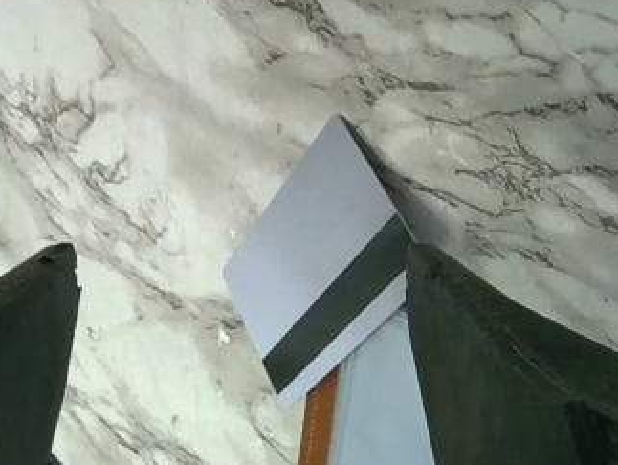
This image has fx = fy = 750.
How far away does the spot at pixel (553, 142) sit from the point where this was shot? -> 174 mm
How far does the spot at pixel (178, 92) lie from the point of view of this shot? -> 254 mm
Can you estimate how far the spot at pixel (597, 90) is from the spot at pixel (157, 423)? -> 246 mm
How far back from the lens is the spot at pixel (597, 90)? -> 163 mm
